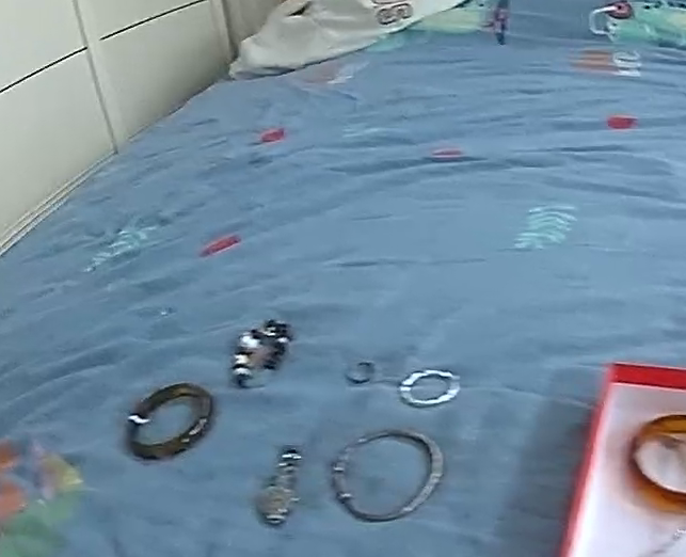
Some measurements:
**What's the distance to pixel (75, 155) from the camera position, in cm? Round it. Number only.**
160

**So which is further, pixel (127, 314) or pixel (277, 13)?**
pixel (277, 13)

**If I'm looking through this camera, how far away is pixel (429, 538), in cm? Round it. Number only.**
35

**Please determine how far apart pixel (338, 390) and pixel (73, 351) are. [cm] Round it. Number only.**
32

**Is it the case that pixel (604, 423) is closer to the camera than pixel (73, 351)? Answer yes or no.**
Yes.

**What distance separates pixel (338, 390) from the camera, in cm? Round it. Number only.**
48

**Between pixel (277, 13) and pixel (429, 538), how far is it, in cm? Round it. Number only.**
164

